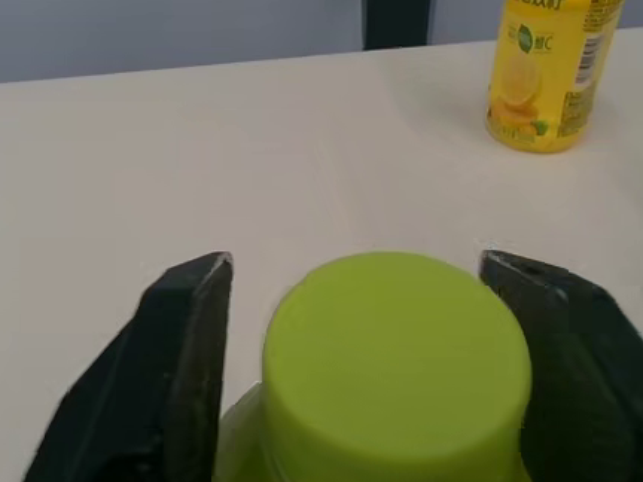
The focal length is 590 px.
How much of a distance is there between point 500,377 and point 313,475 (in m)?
0.02

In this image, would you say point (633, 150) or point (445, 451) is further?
point (633, 150)

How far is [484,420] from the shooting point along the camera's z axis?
62 mm

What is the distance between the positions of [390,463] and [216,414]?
0.104ft

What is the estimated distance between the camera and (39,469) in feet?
0.20

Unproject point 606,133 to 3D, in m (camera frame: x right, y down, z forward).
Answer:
(0.188, -0.071, 0.384)

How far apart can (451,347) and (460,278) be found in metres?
0.01

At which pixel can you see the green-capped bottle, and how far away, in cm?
[398,371], 6.6 cm

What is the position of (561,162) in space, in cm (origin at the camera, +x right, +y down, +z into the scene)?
(14.9, -4.8, 36.1)

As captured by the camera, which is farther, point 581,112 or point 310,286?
point 581,112

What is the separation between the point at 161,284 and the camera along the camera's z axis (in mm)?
82

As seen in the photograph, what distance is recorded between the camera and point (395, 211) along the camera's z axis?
0.33 m

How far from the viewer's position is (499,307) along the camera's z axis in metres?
0.07

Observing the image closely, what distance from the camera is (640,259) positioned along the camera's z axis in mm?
295

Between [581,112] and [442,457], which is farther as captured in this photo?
[581,112]

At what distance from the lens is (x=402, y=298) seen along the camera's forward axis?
0.07m

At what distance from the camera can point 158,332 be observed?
7.3 centimetres
